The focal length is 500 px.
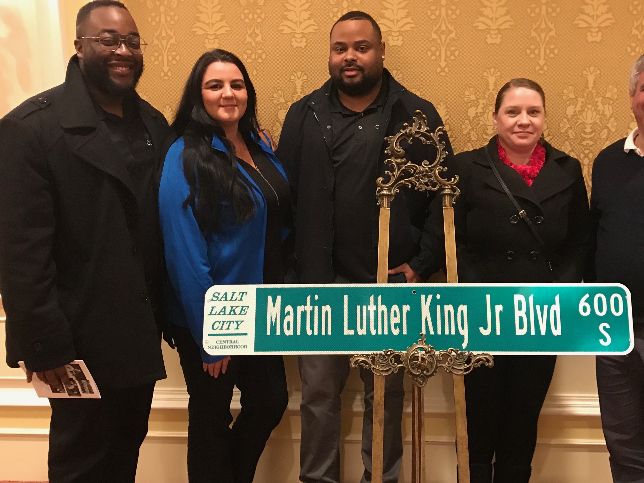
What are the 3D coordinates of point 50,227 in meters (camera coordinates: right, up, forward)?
(-0.81, 0.04, 1.57)

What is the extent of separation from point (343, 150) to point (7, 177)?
1092 millimetres

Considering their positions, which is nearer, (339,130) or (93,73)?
(93,73)

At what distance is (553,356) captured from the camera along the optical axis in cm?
194

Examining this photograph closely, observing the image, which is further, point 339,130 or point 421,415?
point 339,130

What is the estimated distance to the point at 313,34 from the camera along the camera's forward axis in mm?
2257

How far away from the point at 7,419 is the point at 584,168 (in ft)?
9.86

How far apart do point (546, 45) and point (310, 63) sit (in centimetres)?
105

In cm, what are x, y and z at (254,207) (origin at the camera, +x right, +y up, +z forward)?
(-23, 12, 174)

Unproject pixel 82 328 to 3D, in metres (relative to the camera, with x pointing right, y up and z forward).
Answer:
(-0.76, -0.28, 1.66)

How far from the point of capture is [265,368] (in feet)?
6.52

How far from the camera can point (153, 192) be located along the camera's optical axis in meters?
1.73

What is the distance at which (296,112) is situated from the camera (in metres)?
2.04

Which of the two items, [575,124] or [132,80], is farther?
[575,124]

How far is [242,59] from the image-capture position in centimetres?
232

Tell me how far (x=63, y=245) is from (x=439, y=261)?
4.31 ft

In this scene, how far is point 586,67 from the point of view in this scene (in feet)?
7.00

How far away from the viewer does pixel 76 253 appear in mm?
1638

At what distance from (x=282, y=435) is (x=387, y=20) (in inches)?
78.6

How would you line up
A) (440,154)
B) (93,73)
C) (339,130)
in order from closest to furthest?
(440,154), (93,73), (339,130)

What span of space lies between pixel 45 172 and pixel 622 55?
90.0 inches

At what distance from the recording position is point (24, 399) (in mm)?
2540

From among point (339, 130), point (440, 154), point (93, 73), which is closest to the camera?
point (440, 154)
